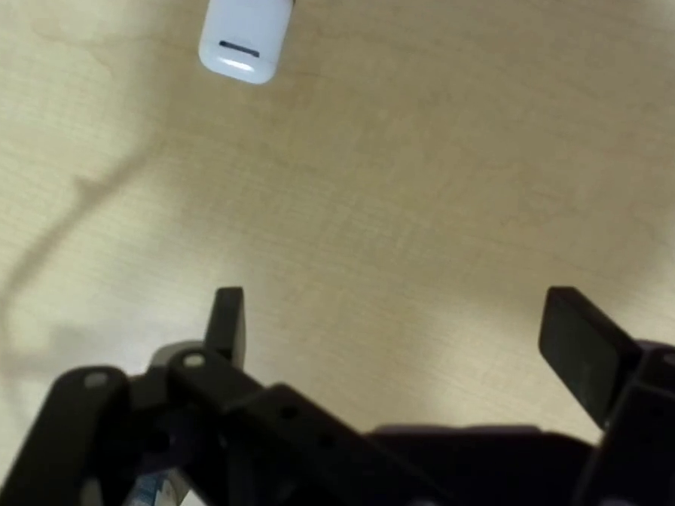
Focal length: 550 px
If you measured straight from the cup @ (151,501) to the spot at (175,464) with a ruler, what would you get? approx 26.7cm
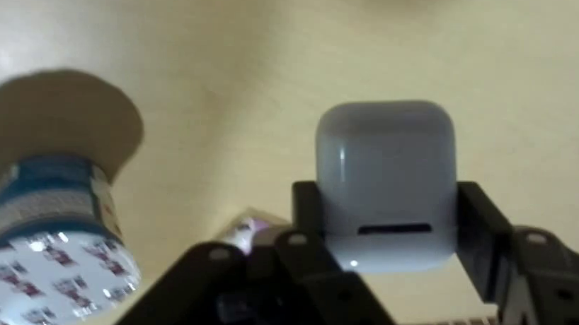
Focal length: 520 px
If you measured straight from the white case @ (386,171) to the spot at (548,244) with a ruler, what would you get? approx 4.9cm
